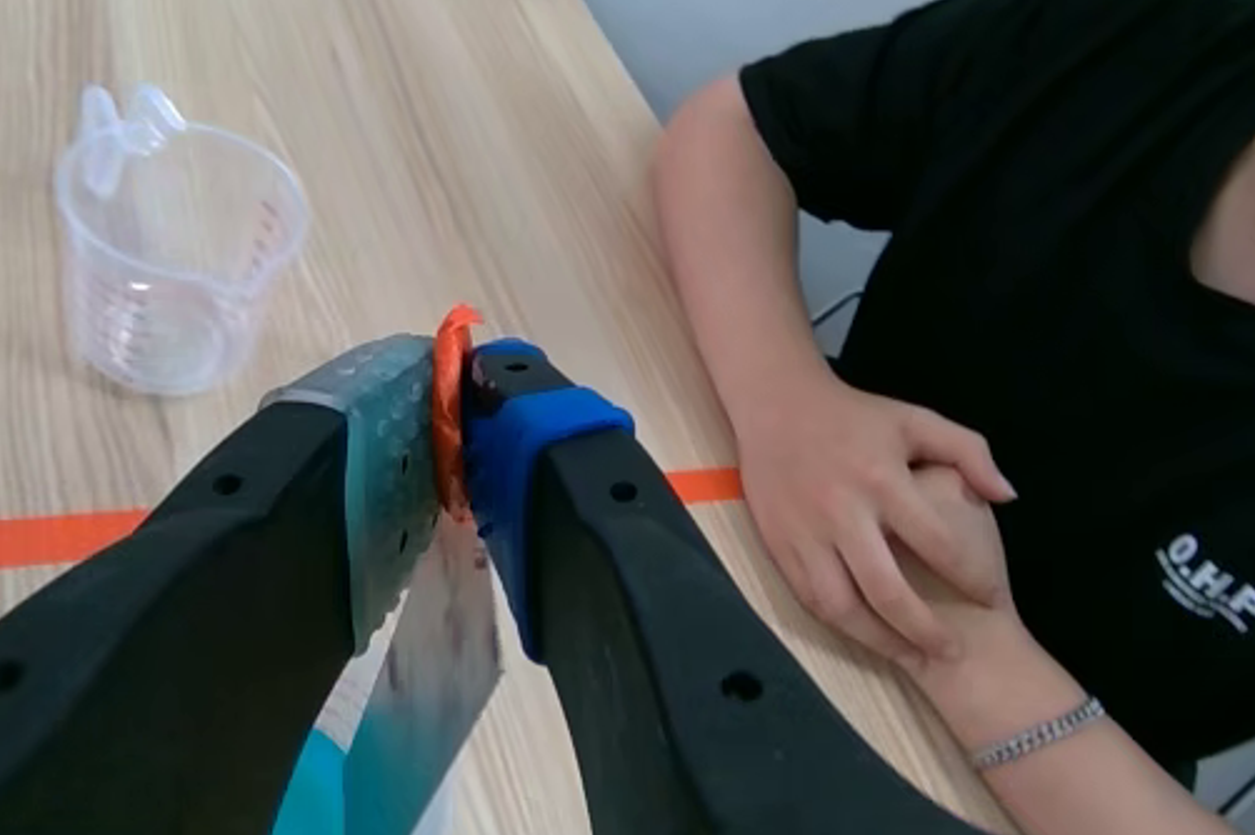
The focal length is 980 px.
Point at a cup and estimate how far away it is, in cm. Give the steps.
Location: (186, 216)
Opposite edges: (95, 368), (212, 128)
Size in the image = √((212 - 95)² + (368 - 128)²) = 267 px
True size ≈ 11.0 cm
Depth = focal length × true size / size in the image = 980 × 11.0 / 267 = 40.4 cm
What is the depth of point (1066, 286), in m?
0.527
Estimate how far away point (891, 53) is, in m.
0.599
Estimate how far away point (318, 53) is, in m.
0.636
